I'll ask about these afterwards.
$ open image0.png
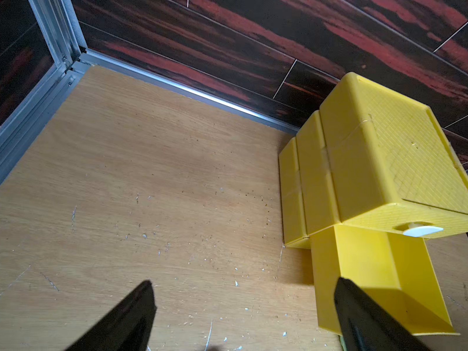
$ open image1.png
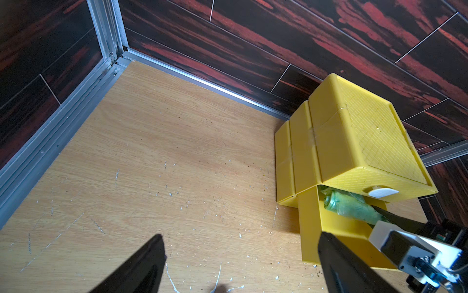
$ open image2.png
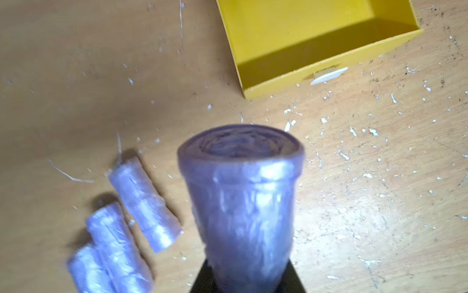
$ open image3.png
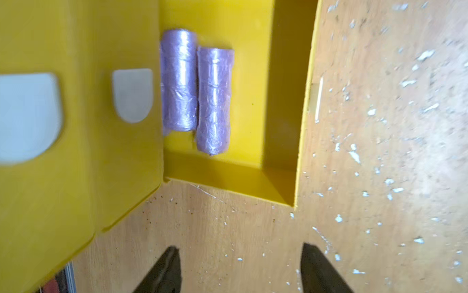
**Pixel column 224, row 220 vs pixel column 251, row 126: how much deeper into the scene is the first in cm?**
5.6

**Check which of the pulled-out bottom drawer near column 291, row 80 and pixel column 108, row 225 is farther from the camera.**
pulled-out bottom drawer near column 291, row 80

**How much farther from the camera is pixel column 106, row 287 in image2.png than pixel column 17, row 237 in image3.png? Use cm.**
18.6

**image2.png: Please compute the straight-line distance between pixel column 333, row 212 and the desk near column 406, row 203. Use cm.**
8.6

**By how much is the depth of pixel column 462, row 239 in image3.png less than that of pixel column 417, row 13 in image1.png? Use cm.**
8.4

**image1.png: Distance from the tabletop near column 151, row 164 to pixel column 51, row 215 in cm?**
15.6

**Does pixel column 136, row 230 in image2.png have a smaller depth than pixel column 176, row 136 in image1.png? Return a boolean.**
True

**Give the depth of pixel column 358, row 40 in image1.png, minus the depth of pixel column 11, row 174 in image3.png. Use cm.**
27.3

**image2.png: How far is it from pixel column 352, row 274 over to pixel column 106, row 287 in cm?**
28.4

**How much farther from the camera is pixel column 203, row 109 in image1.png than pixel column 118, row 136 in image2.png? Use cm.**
16.0

